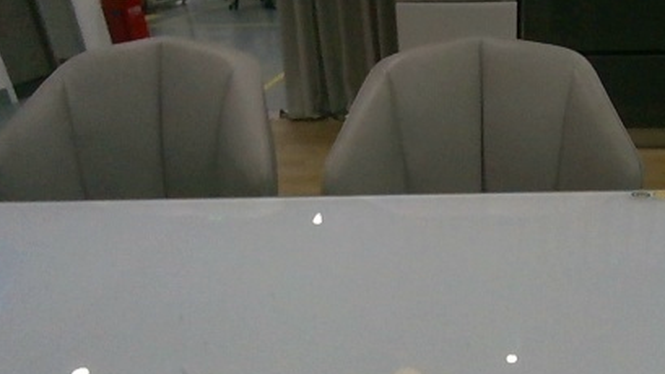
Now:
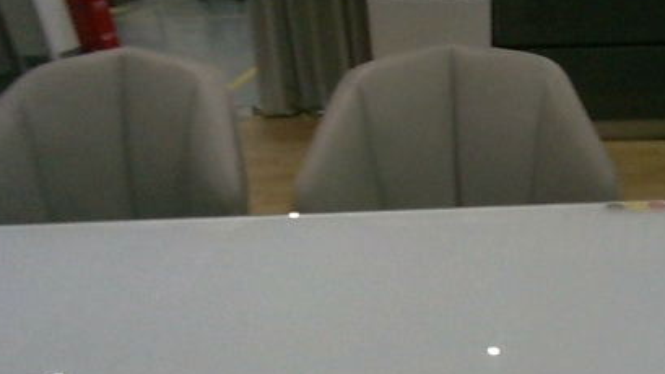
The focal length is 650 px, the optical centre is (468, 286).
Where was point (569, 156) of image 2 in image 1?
[595, 146]
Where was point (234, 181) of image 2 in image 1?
[265, 164]
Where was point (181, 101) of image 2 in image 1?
[215, 87]
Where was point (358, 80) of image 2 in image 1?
[387, 69]
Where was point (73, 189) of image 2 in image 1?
[109, 172]
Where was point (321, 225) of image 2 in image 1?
[347, 207]
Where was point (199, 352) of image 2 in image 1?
[228, 316]
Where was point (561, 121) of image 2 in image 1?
[587, 111]
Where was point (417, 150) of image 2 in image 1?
[443, 139]
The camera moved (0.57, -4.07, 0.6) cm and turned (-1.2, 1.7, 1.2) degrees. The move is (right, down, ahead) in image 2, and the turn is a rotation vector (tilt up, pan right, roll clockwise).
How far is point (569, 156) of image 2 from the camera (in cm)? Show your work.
Match in image 1: (595, 146)
Lens distortion: small
Corrected for the turn = (595, 146) rotated by (1.2, -1.7, -1.2) degrees = (573, 130)
Shift in y = 130 − 156 = -26 px
Pixels from centre = 130 − 286 = -156 px
Depth = (focal length × move down − pixels from centre × move ahead) / shift = (650 × (-4.07) − (-156) × 0.6) / (-26) = (-2645.5 − (-93.6)) / (-26) = -2551.9 / (-26) = 98.2 cm
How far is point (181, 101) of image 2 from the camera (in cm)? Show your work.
Match in image 1: (215, 87)
Lens distortion: small
Corrected for the turn = (215, 87) rotated by (1.2, -1.7, -1.2) degrees = (186, 75)
Shift in y = 75 − 101 = -26 px
Pixels from centre = 75 − 286 = -211 px
Depth = (focal length × move down − pixels from centre × move ahead) / shift = (650 × (-4.07) − (-211) × 0.6) / (-26) = (-2645.5 − (-126.6)) / (-26) = -2518.9 / (-26) = 96.9 cm
